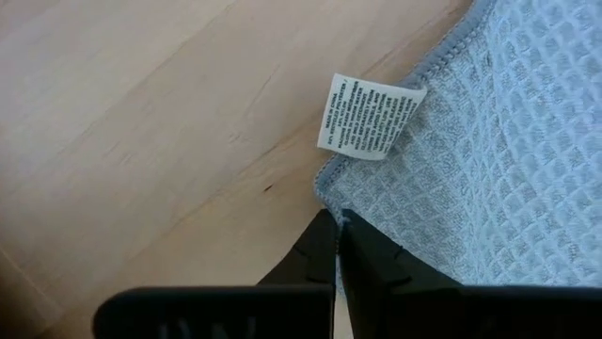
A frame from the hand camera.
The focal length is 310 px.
### will need to grip the white label located at (369, 117), how wide is it
Use cm. A rough figure will do. Just the number.
3

### How much distance separates the camera from the white label located at (369, 117) (cm)? A rough figure will do. Just the number.
10

